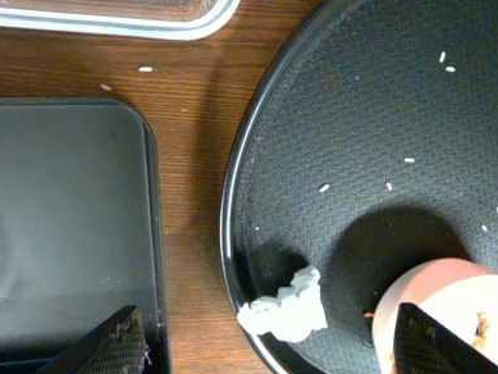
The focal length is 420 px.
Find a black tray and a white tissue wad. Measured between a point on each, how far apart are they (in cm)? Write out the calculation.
Black tray: at (361, 104), depth: about 25.2 cm
White tissue wad: at (287, 315), depth: about 26.0 cm
Difference in the image plane: about 13.8 cm
Depth difference = 26.0 - 25.2 = 0.8 cm
Distance = sqrt(difference in the image plane^2 + depth difference^2) = sqrt(13.8^2 + 0.8^2) = 13.8 cm
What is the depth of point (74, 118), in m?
0.229
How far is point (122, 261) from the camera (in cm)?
26.0
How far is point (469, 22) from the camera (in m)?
0.247
